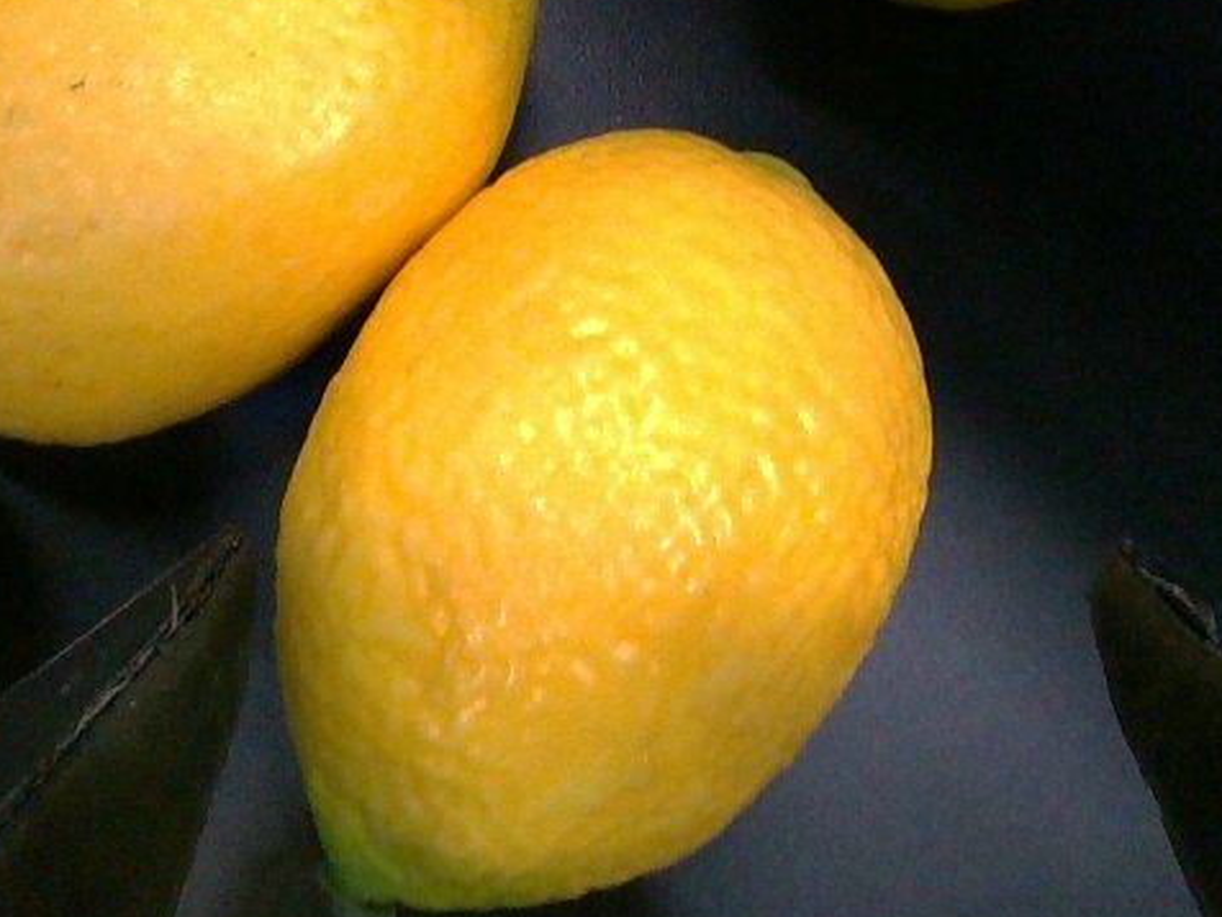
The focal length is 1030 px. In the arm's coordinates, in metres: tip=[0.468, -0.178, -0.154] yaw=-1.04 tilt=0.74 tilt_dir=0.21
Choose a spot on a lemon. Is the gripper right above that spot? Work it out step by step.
Lemon: at (604, 540)
Spot straight below the gripper: (668, 572)
Gap right in the picture ≈ -0.011 m
Gap up in the picture ≈ 0.003 m
Picture right, in the arm's axes = (cos(yaw), sin(yaw)) = (cos(-1.04), sin(-1.04)) = (0.506, -0.862)
Picture up, in the arm's axes = (-sin(yaw), cos(yaw)) = (0.862, 0.506)
Move = gap right · picture right + gap up · picture up = -0.011 · (0.506, -0.862) + 0.003 · (0.862, 0.506) = (-0.003, 0.011) m
New position = tip + move = (0.468, -0.178) + (-0.003, 0.011) = (0.465, -0.167) m
Length of the move = √((-0.003)² + 0.011²) = 0.011 m
Lined up (within 0.02 m)? 0.011 < 0.02, so yes
